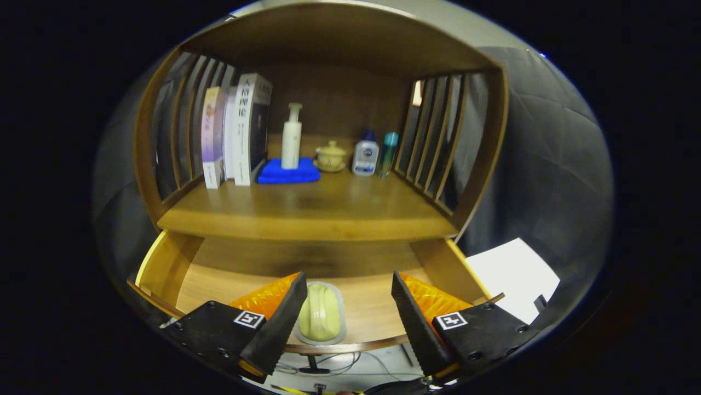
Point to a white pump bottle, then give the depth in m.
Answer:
(291, 137), 0.344 m

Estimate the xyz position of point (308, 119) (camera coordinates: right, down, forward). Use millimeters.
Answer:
(-124, -257, 411)

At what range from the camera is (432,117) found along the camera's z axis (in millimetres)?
327

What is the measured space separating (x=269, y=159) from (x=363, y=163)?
0.256 metres

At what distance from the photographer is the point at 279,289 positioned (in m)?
0.107

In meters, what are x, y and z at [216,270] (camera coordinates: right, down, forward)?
(-0.252, 0.135, 0.229)

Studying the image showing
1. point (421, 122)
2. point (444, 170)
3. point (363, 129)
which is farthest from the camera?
point (363, 129)

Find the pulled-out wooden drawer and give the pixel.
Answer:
[164, 264]

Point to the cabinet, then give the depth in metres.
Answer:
(328, 211), 0.274 metres

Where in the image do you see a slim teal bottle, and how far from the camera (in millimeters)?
(388, 152), 429 millimeters

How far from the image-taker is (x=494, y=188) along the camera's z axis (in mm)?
718

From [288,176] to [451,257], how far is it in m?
0.346

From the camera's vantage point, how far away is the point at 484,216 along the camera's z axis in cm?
78.9

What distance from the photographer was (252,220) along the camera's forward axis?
8.62 inches

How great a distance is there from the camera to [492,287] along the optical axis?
28.1 centimetres

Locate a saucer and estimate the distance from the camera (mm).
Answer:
(337, 169), 423 mm

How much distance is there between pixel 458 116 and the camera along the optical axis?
256mm

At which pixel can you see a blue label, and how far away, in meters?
(366, 152), 0.412 meters

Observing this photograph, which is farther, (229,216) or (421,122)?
(421,122)

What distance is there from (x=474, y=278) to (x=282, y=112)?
0.566m

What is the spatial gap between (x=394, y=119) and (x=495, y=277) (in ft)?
1.844

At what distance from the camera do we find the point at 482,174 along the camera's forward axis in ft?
0.730
